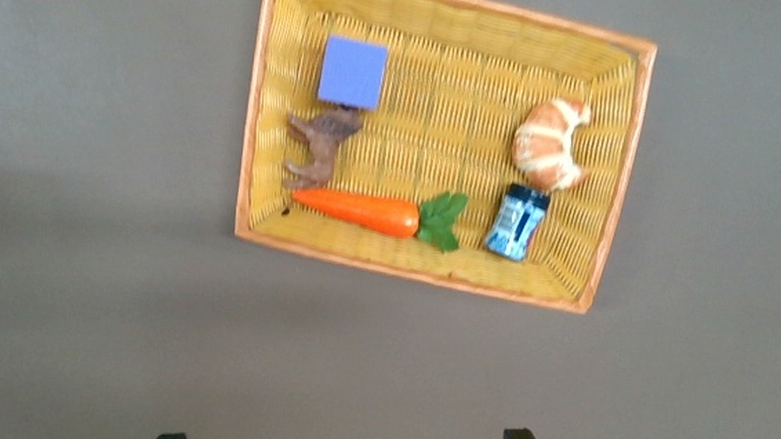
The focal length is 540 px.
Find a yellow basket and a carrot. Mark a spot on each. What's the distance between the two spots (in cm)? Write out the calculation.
Yellow basket: at (471, 61), depth ≈ 58.0 cm
Carrot: at (395, 217), depth ≈ 58.3 cm
Gap in the image plane ≈ 18.9 cm
Depth gap = 58.3 − 58.0 = 0.3 cm
Straight-line distance = √(gap in the image plane² + depth gap²) = √(18.9² + 0.3²) = 18.9 cm
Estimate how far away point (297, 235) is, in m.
0.572
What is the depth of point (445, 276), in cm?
57.2
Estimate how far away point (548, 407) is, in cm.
65.5
